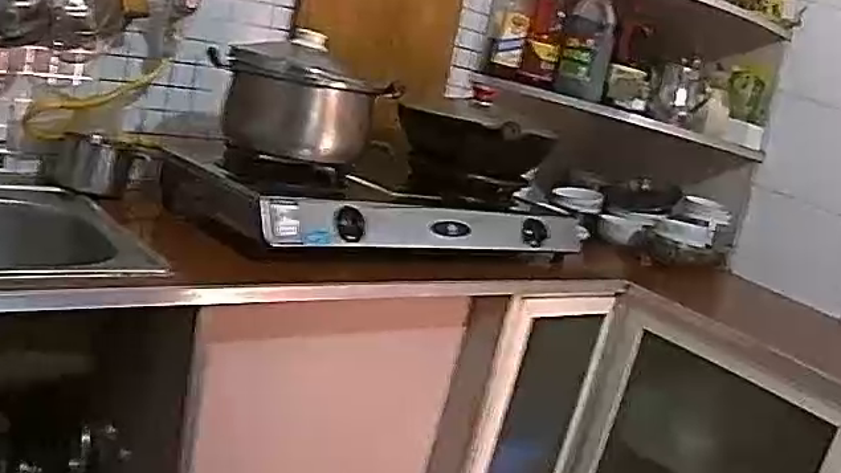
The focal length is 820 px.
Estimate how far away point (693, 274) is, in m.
1.774
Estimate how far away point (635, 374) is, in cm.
158.0
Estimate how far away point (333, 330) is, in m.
1.216
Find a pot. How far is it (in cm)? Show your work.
Location: (296, 104)
Edge pixels: (222, 114), (395, 84)
Apparent size = √((395 - 222)² + (114 - 84)²) = 176 px
Physical size ≈ 27.5 cm
Depth = focal length × physical size / apparent size = 820 × 27.5 / 176 = 128.1 cm
